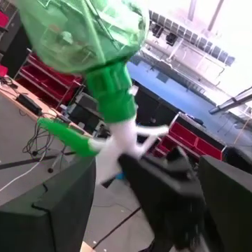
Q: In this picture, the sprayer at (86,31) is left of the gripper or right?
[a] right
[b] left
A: b
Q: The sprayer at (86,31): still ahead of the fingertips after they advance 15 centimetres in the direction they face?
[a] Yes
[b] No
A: b
